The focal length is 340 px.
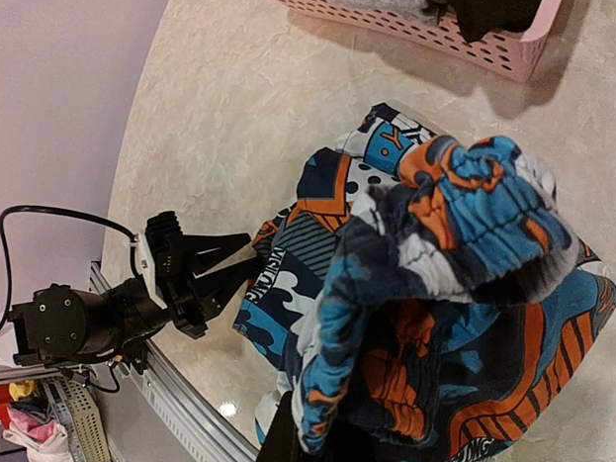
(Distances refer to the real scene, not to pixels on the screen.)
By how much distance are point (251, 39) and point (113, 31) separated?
383mm

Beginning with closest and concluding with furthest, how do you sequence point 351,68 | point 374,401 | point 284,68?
point 374,401 < point 351,68 < point 284,68

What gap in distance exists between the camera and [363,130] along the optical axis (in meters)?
0.271

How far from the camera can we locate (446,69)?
0.808ft

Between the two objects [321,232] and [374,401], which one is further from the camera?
[321,232]

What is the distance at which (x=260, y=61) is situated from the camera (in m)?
0.372

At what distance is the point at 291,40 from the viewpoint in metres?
0.346

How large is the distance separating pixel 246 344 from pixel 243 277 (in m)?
0.095

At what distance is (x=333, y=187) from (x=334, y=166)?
1.7cm

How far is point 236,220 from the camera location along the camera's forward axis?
0.385 m

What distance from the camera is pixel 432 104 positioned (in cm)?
25.5

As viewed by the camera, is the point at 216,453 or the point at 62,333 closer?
the point at 62,333

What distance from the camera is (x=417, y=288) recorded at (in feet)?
0.187

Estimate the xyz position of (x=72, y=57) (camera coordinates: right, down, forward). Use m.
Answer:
(-0.453, -0.334, 0.481)

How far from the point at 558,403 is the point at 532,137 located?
20.5 cm

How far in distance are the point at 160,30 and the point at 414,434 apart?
2.379 ft

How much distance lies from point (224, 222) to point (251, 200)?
0.051 metres

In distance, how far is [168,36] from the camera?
51.9 cm

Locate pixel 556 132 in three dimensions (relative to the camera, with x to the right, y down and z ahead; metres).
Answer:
(0.184, -0.073, 0.197)

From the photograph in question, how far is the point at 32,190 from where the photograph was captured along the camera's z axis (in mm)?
509

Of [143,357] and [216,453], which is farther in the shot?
[143,357]

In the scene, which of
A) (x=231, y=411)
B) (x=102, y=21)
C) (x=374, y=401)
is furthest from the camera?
(x=102, y=21)

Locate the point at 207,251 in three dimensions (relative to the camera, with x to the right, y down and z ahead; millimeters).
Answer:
(-103, 21, 335)
